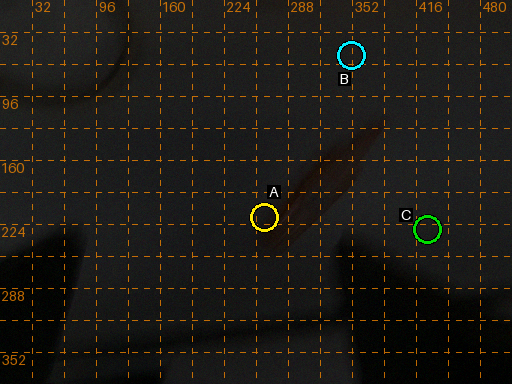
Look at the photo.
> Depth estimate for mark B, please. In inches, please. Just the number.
12.5
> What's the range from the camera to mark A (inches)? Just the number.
13.1
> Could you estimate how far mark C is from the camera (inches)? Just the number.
14.7
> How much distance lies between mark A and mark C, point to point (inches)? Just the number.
5.2
